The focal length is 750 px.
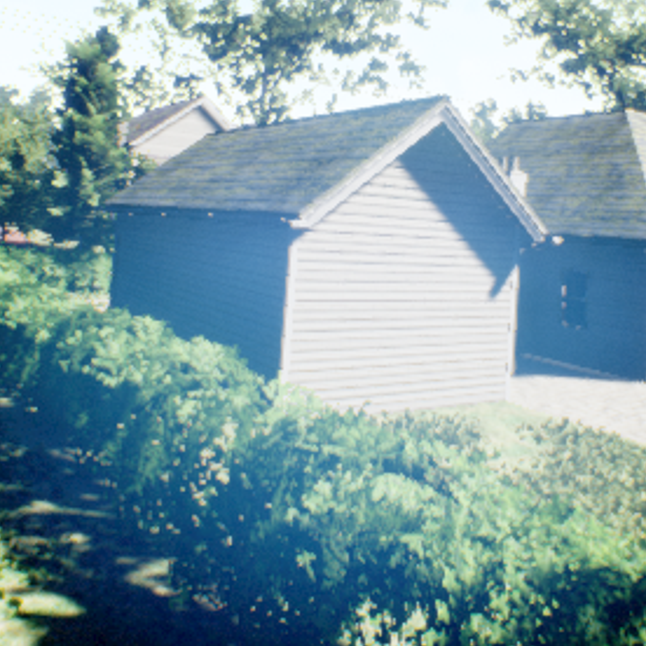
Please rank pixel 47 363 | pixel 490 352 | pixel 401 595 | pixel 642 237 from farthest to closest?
pixel 642 237 → pixel 490 352 → pixel 47 363 → pixel 401 595

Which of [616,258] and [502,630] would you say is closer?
[502,630]

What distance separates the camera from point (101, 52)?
46160 millimetres

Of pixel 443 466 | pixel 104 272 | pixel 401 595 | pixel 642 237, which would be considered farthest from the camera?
pixel 104 272

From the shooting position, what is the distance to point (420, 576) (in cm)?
421

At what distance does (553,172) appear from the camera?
2297 centimetres

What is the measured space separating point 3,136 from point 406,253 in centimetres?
2292

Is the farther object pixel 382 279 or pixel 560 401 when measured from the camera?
pixel 560 401

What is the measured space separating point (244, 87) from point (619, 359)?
1756cm

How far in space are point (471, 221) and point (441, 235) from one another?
2.65 feet

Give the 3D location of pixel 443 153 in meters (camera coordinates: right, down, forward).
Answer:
(2.31, -3.25, 13.78)

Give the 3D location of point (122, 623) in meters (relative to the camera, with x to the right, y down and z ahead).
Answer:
(-1.52, 2.26, 6.63)

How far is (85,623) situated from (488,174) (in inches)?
396

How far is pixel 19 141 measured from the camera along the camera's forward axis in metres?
30.4

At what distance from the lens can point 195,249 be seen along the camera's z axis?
16.1 metres

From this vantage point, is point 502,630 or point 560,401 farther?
point 560,401

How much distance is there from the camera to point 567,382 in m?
17.6

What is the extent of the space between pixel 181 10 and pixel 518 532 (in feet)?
108

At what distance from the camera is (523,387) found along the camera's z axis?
16814 millimetres

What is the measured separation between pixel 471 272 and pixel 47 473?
27.1ft

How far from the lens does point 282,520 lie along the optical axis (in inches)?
227

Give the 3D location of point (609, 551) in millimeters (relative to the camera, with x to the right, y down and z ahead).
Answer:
(1595, 1220, 4289)

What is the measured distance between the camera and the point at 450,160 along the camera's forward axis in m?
13.9
